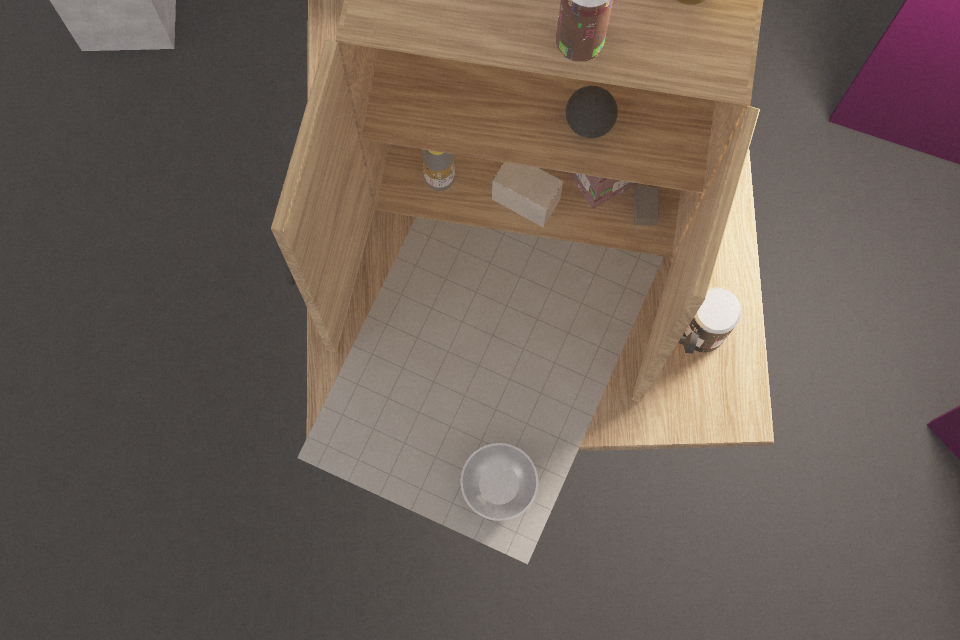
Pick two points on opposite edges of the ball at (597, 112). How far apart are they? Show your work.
Physical span ≈ 6.5 cm
Endpoints: (565, 112), (617, 112)
Span in the image = 617 - 565 = 52 px
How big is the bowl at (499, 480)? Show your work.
Physical span ≈ 10.8 cm
Endpoints: (499, 443), (499, 520)
Span in the image = 520 - 443 = 77 px
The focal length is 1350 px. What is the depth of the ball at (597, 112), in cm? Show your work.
Distance from the camera = focal length × physical span / span in the image = 1350 × 6.5 / 52 = 168.8 cm
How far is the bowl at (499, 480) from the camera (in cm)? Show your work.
Distance from the camera = focal length × physical span / span in the image = 1350 × 10.8 / 77 = 189.4 cm
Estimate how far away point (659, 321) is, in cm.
184.8
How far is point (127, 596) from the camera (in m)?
2.67
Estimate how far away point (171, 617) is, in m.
2.66
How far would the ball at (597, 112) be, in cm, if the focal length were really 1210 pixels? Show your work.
Distance from the camera = focal length × physical span / span in the image = 1210 × 6.5 / 52 = 151.2 cm
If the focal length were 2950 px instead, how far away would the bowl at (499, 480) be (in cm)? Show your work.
Distance from the camera = focal length × physical span / span in the image = 2950 × 10.8 / 77 = 413.8 cm
